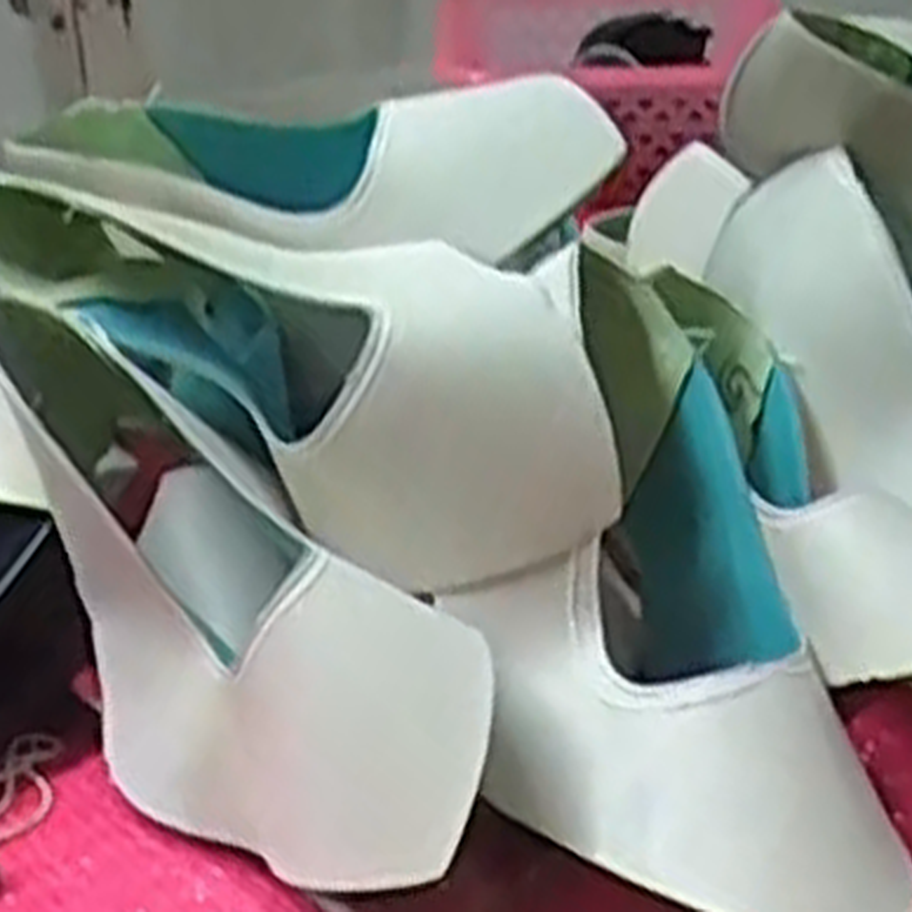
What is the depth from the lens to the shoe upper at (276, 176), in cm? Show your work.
Opposite edges: (2, 169), (620, 129)
Real span parallel to the image plane ~ 24.8 cm
Apparent span = sqrt((620 - 2)**2 + (169 - 129)**2) = 619 px
Focal length ~ 1630 px
Distance = focal length * real span / apparent span = 1630 * 24.8 / 619 = 65.3 cm
